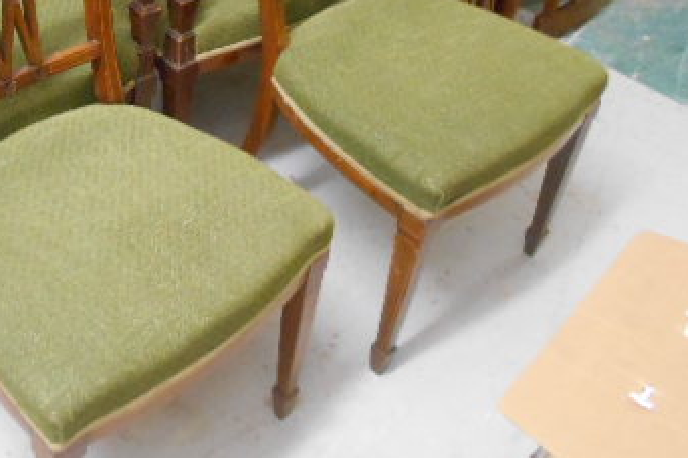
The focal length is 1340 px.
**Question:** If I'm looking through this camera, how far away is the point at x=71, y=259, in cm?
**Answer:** Roughly 157 cm.

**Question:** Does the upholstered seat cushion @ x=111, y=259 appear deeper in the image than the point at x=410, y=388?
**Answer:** Nope

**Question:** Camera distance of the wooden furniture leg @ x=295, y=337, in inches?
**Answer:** 70 in.

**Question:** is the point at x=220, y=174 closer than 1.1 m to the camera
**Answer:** Nope

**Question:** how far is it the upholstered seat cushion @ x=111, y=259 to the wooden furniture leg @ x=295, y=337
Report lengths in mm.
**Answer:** It's about 337 mm.

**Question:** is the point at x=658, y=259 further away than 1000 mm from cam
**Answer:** Yep

